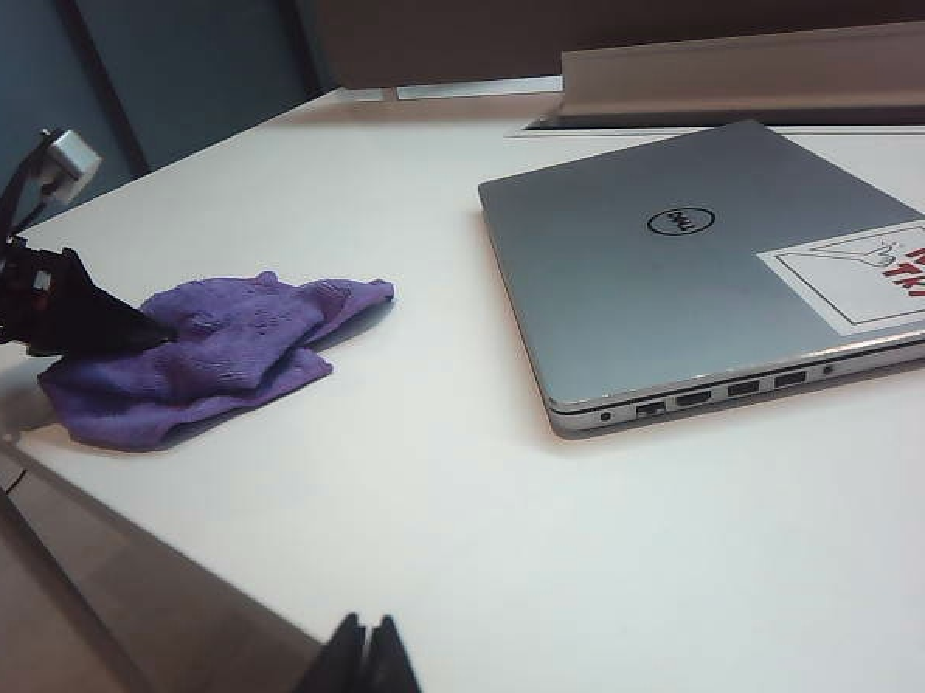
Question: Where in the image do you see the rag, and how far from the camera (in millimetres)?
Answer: <228, 362>, 415mm

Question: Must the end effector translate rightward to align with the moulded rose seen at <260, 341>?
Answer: I can't see the moulded rose here.

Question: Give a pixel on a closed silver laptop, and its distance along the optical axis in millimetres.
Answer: <692, 256>, 406mm

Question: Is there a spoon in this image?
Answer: No.

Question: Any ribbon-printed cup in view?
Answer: No.

